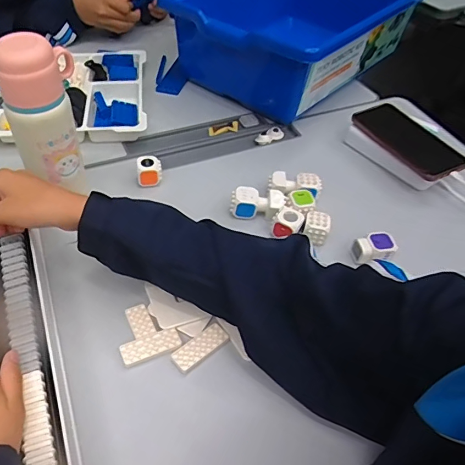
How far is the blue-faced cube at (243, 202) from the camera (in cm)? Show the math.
Endpoints: (245, 186), (245, 219)
Physical size ≈ 4.4 cm
Size in the image = 219 - 186 = 33 px
Focal length ≈ 420 px
Depth = focal length * physical size / size in the image = 420 * 4.4 / 33 = 56.0 cm
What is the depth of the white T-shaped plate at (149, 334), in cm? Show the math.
Endpoints: (120, 354), (178, 333)
Physical size ≈ 6.8 cm
Size in the image = sqrt((178 - 120)^2 + (354 - 333)^2) = 62 px
Depth = focal length * physical size / size in the image = 420 * 6.8 / 62 = 46.1 cm
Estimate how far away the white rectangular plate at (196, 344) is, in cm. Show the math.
Endpoints: (175, 366), (223, 329)
Physical size ≈ 6.3 cm
Size in the image = sqrt((223 - 175)^2 + (366 - 329)^2) = 61 px
Depth = focal length * physical size / size in the image = 420 * 6.3 / 61 = 43.4 cm
